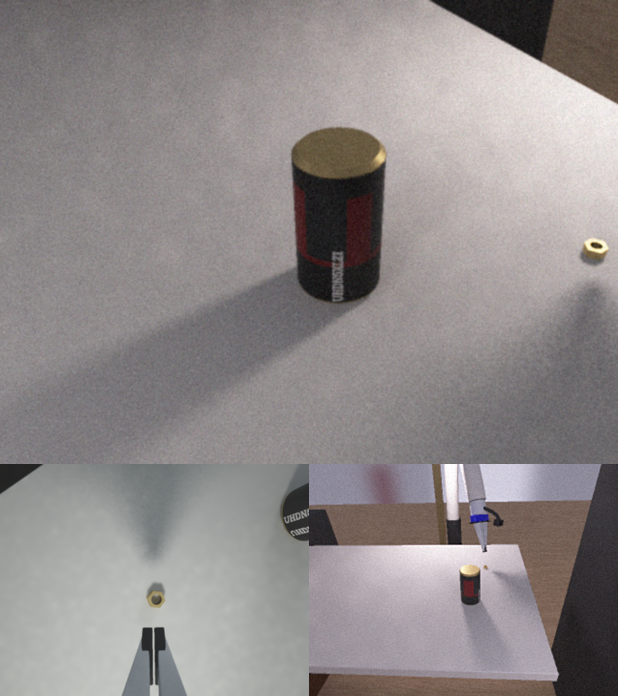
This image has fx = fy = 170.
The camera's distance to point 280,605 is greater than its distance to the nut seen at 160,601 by 4.0cm.
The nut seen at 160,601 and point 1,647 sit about 14.6cm from each other.
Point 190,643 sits 18.7cm from the camera.
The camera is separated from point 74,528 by 16.0cm.
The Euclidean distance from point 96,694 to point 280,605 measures 23.3cm.
